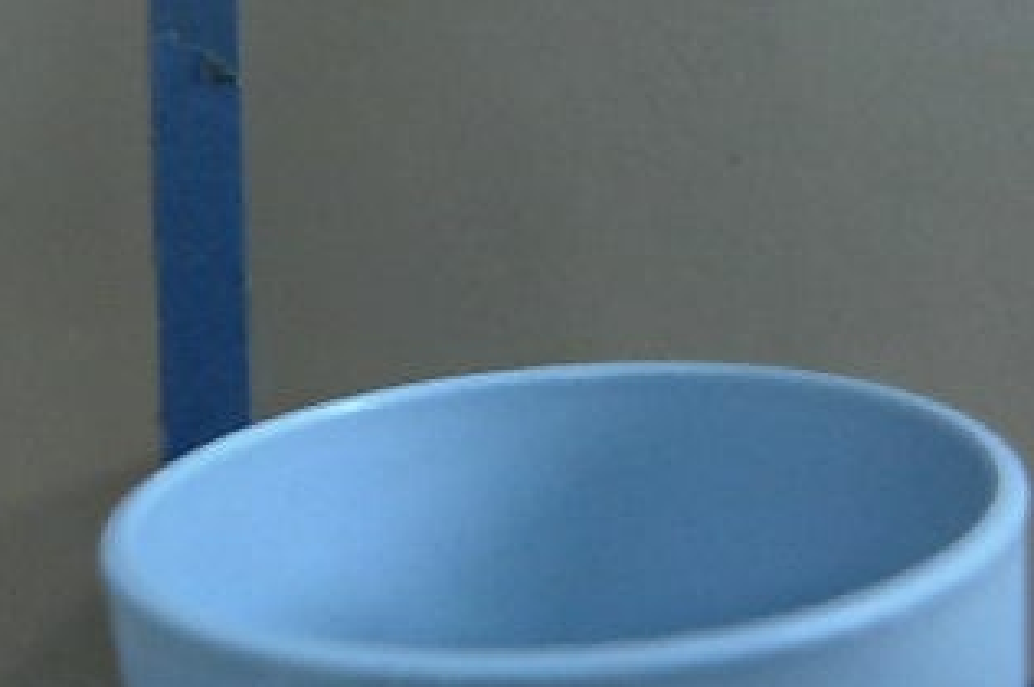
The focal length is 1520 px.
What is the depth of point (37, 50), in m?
0.168
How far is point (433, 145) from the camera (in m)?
0.177
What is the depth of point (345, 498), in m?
0.165
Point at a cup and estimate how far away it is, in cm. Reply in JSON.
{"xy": [616, 659], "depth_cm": 11.9}
